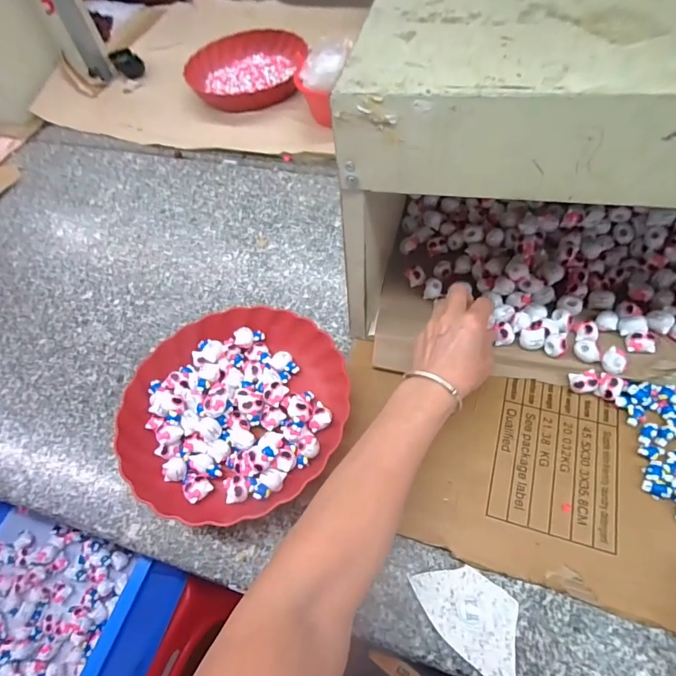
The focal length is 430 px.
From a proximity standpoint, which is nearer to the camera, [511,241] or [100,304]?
[511,241]

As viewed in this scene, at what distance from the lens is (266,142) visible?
0.780m

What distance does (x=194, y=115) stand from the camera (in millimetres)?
836

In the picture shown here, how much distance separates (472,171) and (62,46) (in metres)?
1.013

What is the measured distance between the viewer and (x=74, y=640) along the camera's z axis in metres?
0.573

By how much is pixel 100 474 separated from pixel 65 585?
0.302 meters

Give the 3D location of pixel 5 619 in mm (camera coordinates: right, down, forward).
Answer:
(-490, 415, 613)

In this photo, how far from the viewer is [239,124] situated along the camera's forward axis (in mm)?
812

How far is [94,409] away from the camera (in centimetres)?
51.9

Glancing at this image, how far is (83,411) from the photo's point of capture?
521mm

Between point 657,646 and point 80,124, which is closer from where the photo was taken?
point 657,646

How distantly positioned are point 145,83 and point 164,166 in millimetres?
285

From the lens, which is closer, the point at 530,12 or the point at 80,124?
the point at 530,12

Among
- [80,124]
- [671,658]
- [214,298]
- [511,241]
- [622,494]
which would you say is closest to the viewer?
[671,658]

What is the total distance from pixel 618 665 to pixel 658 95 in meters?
0.409

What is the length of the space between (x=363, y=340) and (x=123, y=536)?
333 millimetres

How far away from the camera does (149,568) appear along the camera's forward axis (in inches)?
20.30

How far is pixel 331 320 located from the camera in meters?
0.550

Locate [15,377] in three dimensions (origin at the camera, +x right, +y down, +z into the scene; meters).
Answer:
(-0.420, 0.053, 0.561)

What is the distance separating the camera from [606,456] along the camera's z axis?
407 millimetres

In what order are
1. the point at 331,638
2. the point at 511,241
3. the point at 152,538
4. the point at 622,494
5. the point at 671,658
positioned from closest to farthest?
1. the point at 331,638
2. the point at 671,658
3. the point at 622,494
4. the point at 152,538
5. the point at 511,241

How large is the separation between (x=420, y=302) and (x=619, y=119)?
0.288 metres

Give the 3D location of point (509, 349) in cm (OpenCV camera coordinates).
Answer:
(19.2, 1.4, 47.2)
